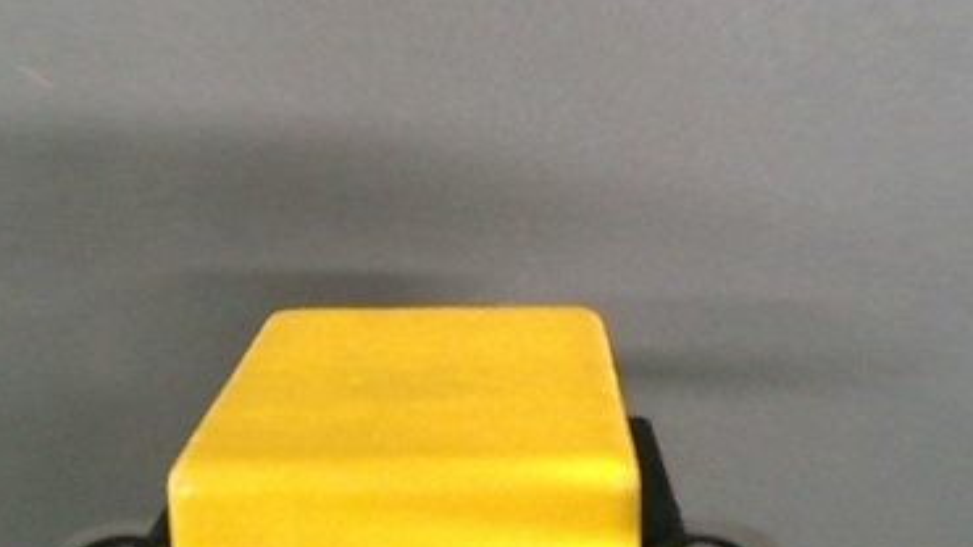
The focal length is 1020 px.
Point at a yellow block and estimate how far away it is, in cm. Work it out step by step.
Pixel: (406, 540)
Edges: (172, 529), (637, 529)
Span in pixels = 637 − 172 = 465 px
Actual span ≈ 4.9 cm
Depth = focal length × actual span ÷ span in pixels = 1020 × 4.9 ÷ 465 = 10.7 cm
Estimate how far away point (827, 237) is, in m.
0.224
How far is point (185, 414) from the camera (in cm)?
22.9
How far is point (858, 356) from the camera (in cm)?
22.8
